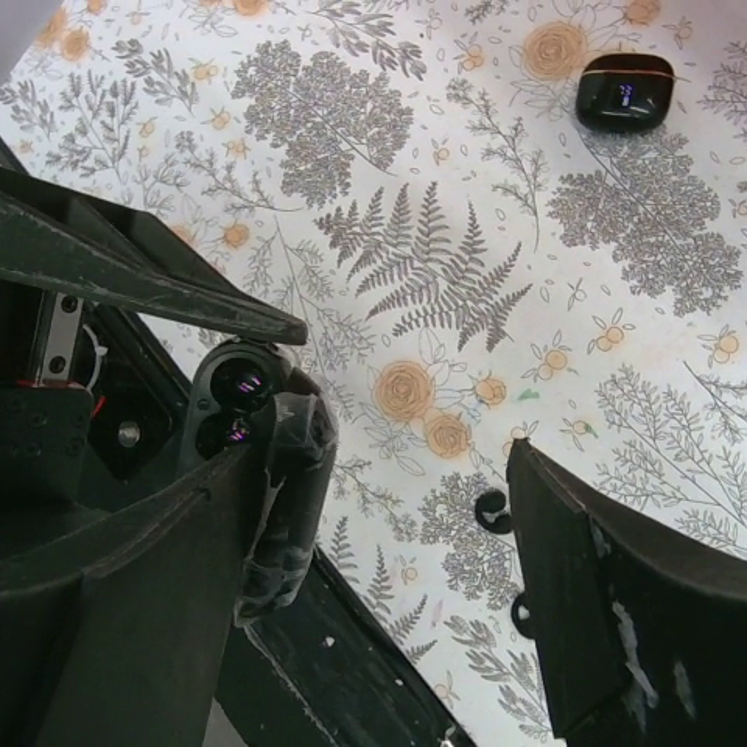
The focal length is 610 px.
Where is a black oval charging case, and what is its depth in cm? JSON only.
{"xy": [626, 89], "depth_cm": 35.2}
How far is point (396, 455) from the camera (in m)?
0.40
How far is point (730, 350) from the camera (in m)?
0.34
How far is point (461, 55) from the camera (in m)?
0.41
